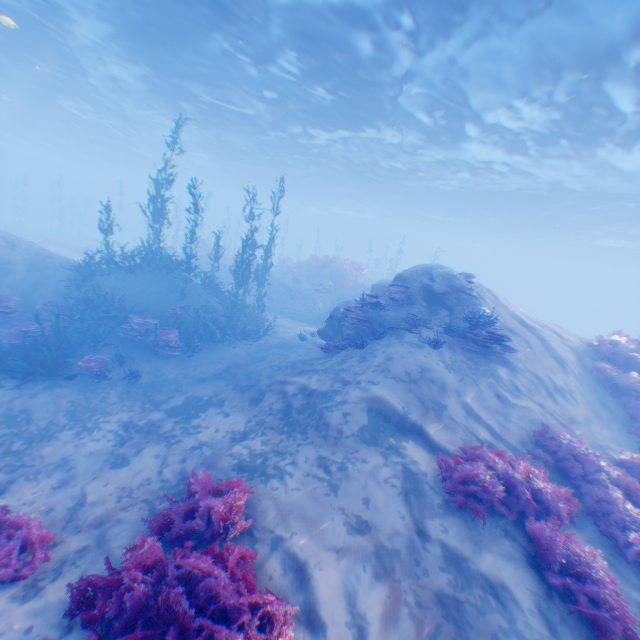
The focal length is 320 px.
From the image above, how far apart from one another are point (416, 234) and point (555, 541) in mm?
64896

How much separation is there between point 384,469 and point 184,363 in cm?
809

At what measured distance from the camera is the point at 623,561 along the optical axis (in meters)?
5.49

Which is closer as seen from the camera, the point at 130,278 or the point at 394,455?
the point at 394,455

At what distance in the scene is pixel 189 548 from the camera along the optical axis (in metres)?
4.41

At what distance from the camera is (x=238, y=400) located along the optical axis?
9.24 meters

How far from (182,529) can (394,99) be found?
63.3 ft

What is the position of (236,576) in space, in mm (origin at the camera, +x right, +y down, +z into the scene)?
(-1055, 3241, 4043)

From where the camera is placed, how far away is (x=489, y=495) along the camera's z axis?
5426 millimetres

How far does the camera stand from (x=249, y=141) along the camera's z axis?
90.9 feet

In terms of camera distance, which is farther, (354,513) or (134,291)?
(134,291)

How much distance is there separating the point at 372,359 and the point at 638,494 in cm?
614

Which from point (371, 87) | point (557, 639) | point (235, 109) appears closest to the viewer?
point (557, 639)

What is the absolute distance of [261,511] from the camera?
557 centimetres

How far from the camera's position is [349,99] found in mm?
17188

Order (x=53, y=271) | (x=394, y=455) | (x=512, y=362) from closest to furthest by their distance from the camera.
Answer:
(x=394, y=455) → (x=512, y=362) → (x=53, y=271)

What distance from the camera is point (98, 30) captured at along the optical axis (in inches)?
614

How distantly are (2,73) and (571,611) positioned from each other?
132 feet

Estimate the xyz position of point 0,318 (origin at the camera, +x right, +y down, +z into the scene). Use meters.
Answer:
(-10.94, -0.05, 10.96)

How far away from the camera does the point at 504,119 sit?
1602 cm

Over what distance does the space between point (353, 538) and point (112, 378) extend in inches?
349

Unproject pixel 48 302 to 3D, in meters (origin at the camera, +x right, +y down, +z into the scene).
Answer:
(-10.45, -0.67, 12.32)

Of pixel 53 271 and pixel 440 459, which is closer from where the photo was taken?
pixel 440 459
